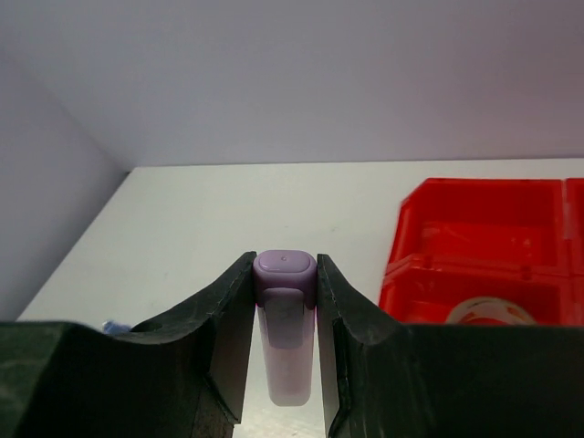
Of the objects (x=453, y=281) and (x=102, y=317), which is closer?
(x=453, y=281)

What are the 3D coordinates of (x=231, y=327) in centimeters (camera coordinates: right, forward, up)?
(-1.7, 9.0, -2.8)

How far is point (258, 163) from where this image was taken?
2.352 ft

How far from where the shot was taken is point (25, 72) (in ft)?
2.346

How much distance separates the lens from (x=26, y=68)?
0.711m

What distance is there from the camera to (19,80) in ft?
2.320

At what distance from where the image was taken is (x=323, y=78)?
0.511 meters

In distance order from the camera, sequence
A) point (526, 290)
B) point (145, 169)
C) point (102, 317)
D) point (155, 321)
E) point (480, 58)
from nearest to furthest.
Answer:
point (155, 321) → point (526, 290) → point (480, 58) → point (102, 317) → point (145, 169)

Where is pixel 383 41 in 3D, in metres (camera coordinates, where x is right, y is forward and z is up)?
(0.104, 0.442, 0.218)

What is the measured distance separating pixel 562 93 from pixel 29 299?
0.977m

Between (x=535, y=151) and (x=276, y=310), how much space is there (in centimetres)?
51.0

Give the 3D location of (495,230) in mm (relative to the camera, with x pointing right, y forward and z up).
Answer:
(247, 449, -17)

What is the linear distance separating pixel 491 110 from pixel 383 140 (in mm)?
157

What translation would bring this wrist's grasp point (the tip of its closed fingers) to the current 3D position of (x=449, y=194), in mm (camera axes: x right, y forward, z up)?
(191, 294, 46)

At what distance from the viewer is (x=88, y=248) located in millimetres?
737

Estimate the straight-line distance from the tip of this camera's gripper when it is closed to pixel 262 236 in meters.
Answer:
0.442

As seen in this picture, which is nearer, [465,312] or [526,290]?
[526,290]

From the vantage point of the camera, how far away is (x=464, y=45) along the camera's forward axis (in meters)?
0.415

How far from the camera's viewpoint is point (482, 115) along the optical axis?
47.7cm

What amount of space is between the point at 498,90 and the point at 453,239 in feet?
0.638

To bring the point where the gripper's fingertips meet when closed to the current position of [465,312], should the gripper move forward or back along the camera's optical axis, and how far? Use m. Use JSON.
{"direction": "forward", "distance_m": 0.220}

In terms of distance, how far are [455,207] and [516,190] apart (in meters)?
0.073

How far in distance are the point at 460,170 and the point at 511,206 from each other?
0.129 m

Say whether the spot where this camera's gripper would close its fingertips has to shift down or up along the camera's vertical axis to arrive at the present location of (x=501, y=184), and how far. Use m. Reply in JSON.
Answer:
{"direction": "up", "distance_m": 0.055}

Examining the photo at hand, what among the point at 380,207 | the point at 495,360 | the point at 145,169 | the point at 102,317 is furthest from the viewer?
the point at 145,169

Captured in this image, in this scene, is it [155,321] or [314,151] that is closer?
[155,321]

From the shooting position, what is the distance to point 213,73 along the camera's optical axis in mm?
569
